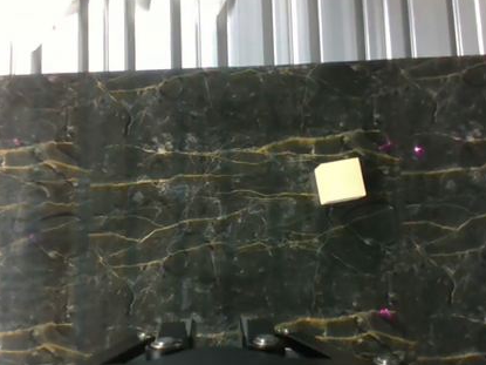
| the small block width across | 0.038 m. |
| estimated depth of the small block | 0.415 m. |
